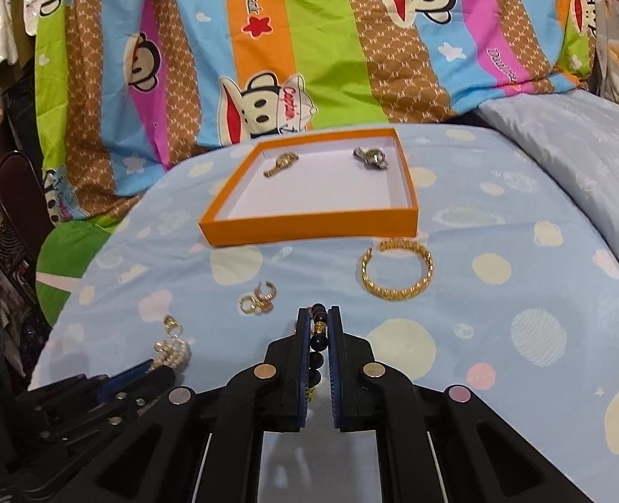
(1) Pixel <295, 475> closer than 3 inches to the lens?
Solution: No
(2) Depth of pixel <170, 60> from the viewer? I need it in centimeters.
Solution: Around 53.7 centimeters.
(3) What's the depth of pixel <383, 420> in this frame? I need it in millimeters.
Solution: Its depth is about 61 millimeters.
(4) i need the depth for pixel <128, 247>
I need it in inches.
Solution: Looks like 13.0 inches.
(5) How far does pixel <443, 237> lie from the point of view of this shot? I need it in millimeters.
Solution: About 224 millimeters.
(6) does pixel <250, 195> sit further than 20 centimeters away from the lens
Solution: Yes
